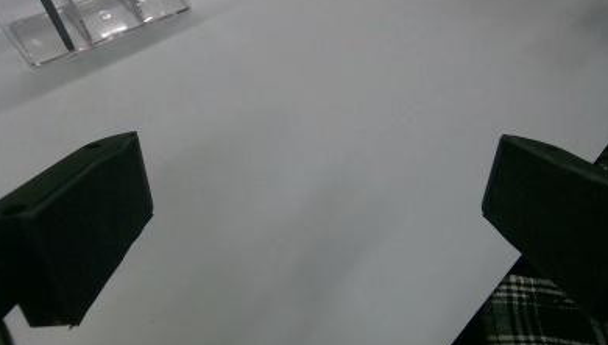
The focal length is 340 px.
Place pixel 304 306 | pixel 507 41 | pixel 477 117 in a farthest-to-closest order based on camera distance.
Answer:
pixel 507 41
pixel 477 117
pixel 304 306

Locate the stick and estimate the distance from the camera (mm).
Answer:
(52, 19), 217 mm

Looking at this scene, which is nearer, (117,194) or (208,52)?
(117,194)

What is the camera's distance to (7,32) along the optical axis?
0.21 m

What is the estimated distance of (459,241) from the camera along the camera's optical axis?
19.1cm

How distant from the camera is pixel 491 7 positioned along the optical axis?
323mm

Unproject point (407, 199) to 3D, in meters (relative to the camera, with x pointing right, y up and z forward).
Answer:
(0.062, -0.016, 0.202)

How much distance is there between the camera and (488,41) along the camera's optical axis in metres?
0.29

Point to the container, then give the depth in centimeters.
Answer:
(116,16), 24.3 centimeters

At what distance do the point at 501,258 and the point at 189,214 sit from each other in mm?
174

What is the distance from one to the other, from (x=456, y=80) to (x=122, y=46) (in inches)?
10.03

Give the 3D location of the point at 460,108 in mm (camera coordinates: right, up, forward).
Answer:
(113, 46, 247)

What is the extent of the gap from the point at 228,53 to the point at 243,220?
0.14 meters

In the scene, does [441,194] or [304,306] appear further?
[441,194]

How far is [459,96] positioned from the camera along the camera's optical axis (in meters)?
0.25

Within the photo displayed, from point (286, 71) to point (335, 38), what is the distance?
58 millimetres

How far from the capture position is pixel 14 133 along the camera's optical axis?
0.20 metres

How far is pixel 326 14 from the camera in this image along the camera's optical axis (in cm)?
29.3

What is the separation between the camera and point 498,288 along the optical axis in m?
0.19
